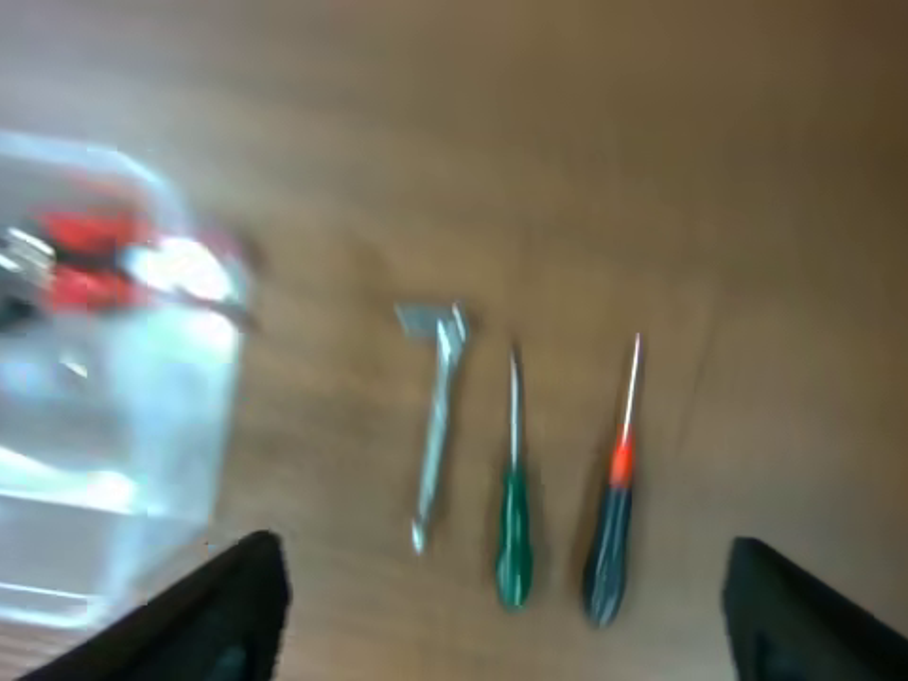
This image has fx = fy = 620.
Compute the lateral displacement of the container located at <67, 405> from the center of the fingertips. Round it. Left: 24 centimeters.
What does the arm have to do, in the gripper's frame, to bring its fingertips to the screwdriver located at <513, 566>? Round it. Right: 0 centimeters, then down: 16 centimeters, then forward: 16 centimeters.
How much approach distance remains between the fingertips and the container? Round it. Approx. 21 centimeters.
